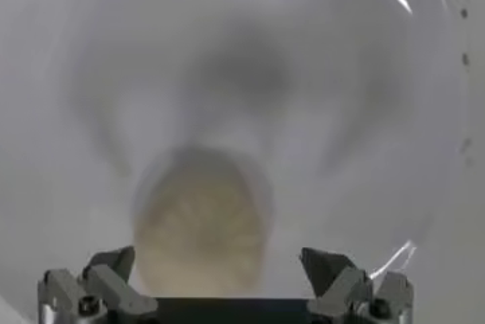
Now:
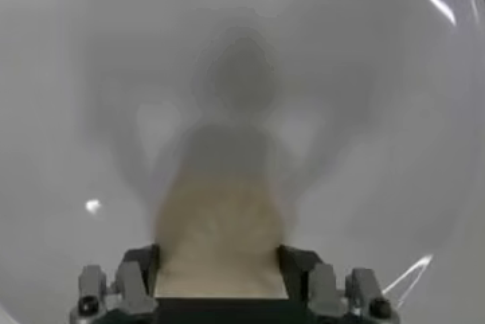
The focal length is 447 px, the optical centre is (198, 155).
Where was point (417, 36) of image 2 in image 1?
[396, 45]
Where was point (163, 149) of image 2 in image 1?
[154, 143]
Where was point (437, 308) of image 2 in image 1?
[412, 305]
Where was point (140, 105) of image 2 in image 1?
[134, 100]
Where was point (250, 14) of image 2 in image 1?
[241, 18]
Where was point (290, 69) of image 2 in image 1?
[277, 71]
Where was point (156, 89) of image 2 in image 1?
[150, 86]
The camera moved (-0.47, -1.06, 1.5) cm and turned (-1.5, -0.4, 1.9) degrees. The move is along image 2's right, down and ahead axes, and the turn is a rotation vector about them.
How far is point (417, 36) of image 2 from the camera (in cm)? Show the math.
Same point in image 1: (396, 45)
Lens distortion: small
Without the rotation = (396, 45) rotated by (1.5, 0.4, -1.9) degrees = (397, 25)
Disparity in x = 397 - 417 = -20 px
Pixels from centre = 397 - 198 = 199 px
Depth = (focal length × move right - pixels from centre × move ahead) / disparity = (447 × (-0.47) - 199 × 1.5) / (-20) = (-210.09 - 298.5) / (-20) = -508.59 / (-20) = 25.4 cm
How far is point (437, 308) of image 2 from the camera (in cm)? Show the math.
Same point in image 1: (412, 305)
Lens distortion: small
Without the rotation = (412, 305) rotated by (1.5, 0.4, -1.9) degrees = (419, 285)
Disparity in y = 285 - 308 = -23 px
Pixels from centre = 285 - 155 = 130 px
Depth = (focal length × move down - pixels from centre × move ahead) / disparity = (447 × (-1.06) - 130 × 1.5) / (-23) = (-473.82 - 195) / (-23) = -668.82 / (-23) = 29.1 cm
